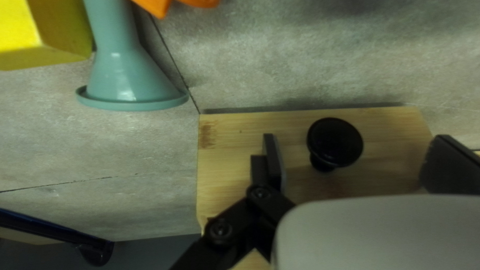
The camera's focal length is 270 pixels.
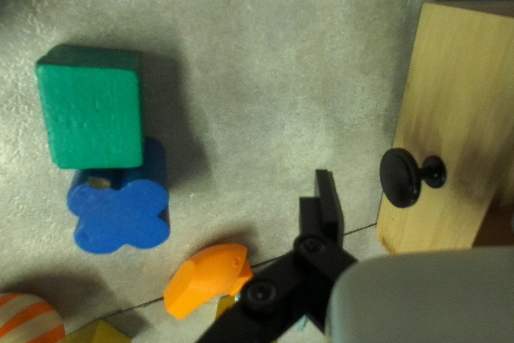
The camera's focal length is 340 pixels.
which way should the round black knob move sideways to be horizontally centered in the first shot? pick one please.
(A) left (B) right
A
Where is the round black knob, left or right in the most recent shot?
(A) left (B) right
B
